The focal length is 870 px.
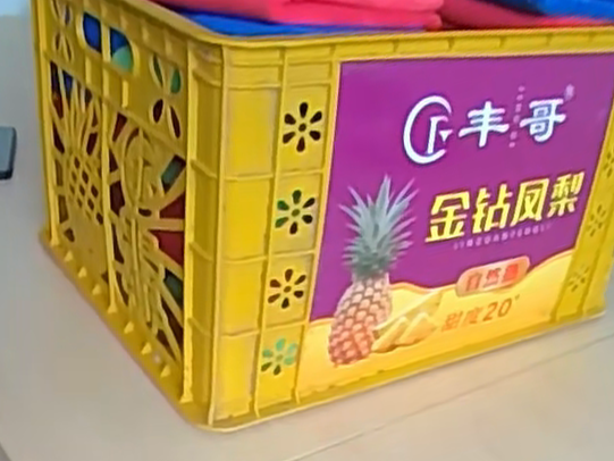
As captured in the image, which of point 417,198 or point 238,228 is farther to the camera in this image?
point 417,198

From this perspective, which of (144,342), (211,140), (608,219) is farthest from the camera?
(608,219)

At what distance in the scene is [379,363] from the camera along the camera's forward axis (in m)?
0.711

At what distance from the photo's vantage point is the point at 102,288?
2.593ft

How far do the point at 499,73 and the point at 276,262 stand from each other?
0.220m

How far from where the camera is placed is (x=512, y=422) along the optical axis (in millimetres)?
686

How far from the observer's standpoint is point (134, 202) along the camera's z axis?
68.0 cm

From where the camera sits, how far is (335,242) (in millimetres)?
622

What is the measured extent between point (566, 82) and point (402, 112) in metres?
0.175

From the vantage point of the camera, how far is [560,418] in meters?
0.691

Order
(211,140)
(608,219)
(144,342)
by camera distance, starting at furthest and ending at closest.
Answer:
(608,219) → (144,342) → (211,140)

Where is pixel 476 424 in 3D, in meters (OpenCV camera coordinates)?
(0.135, 0.154, 0.682)

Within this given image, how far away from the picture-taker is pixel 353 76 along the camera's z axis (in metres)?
0.577

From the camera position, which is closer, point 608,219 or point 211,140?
point 211,140

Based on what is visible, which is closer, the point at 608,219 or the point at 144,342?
the point at 144,342

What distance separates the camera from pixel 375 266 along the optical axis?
653 mm

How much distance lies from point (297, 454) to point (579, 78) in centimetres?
37.7

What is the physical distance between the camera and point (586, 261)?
828 mm

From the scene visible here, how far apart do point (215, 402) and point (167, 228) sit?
13.3 cm

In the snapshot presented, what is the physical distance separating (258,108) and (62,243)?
39.7 cm

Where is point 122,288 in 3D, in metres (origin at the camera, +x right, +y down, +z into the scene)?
(-0.156, 0.050, 0.739)

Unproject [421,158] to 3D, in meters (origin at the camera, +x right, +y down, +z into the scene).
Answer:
(0.084, -0.053, 0.638)

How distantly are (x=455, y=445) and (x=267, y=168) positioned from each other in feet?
0.875
